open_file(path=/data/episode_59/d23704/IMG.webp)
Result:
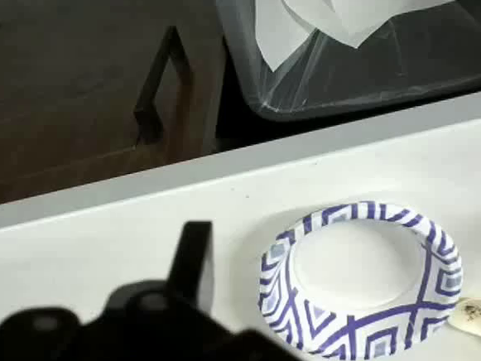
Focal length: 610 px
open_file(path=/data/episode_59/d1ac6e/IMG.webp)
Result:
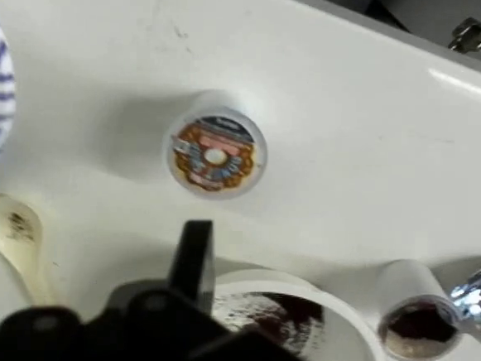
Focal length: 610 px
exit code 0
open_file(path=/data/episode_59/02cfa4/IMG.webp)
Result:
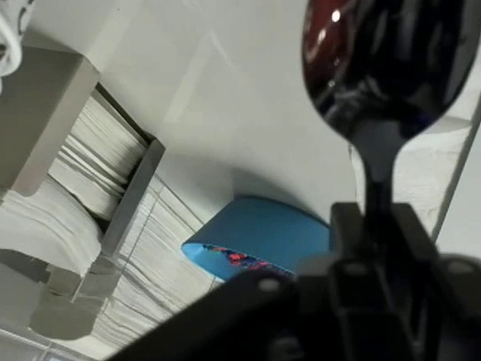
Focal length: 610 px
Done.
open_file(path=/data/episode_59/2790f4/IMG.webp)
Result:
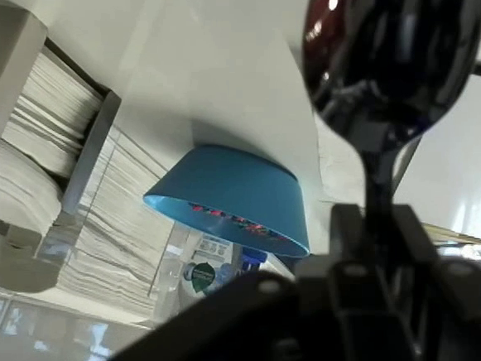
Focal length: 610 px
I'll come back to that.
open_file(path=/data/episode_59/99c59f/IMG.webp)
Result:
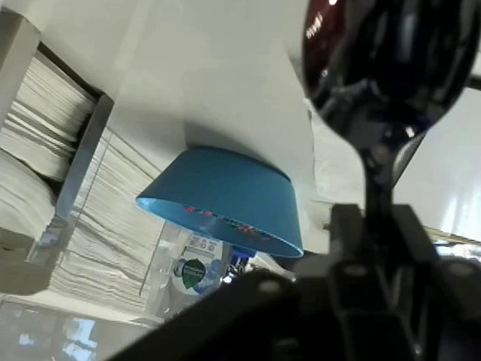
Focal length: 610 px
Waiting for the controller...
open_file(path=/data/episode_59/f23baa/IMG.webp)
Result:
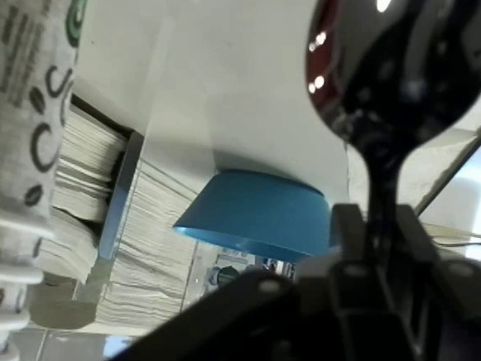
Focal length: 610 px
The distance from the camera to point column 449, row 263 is 0.131 m.
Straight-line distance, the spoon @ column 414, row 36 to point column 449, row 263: 0.051 m.
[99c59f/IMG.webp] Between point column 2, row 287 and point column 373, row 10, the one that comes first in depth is point column 373, row 10.
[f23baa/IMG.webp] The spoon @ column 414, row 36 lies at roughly 0.134 m from the camera.
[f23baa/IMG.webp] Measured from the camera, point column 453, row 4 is 0.130 m away.
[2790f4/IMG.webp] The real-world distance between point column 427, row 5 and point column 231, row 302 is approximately 0.080 m.
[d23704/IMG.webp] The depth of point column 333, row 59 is 0.766 m.
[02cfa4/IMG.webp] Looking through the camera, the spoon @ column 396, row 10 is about 0.138 m away.
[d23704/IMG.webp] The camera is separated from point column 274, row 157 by 0.438 m.
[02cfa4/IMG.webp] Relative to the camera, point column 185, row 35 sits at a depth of 0.369 m.
